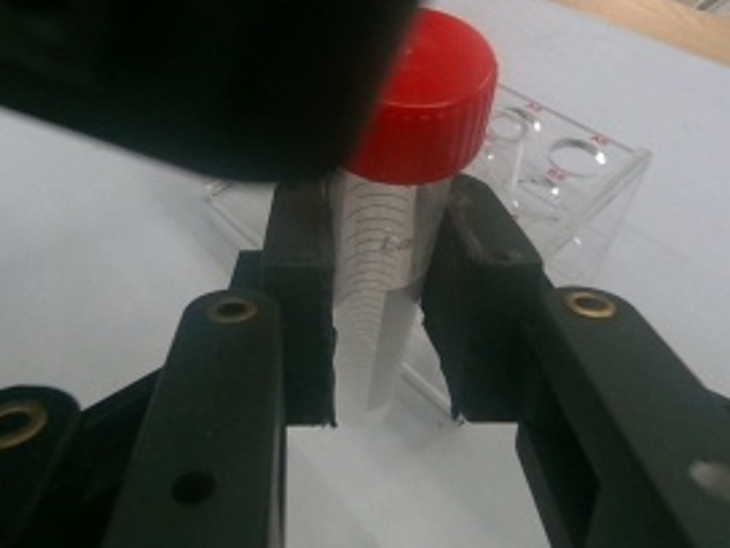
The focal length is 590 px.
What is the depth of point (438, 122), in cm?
5.6
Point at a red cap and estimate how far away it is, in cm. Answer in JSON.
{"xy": [425, 135], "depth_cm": 5.8}
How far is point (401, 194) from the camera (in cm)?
6.8
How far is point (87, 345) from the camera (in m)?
0.221
